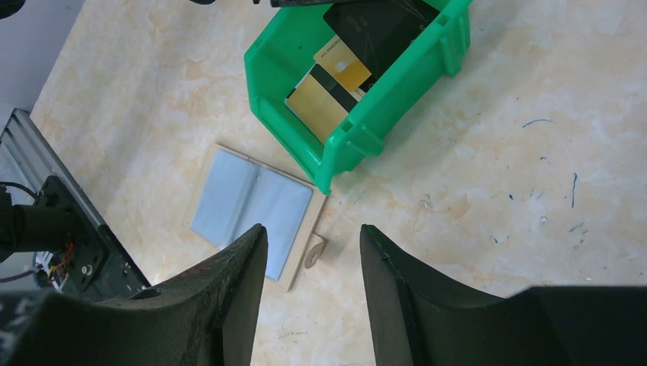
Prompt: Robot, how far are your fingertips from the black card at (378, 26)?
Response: 7.0 in

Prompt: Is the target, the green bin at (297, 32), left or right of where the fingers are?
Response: left

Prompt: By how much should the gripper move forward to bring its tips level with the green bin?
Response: 7.8 in

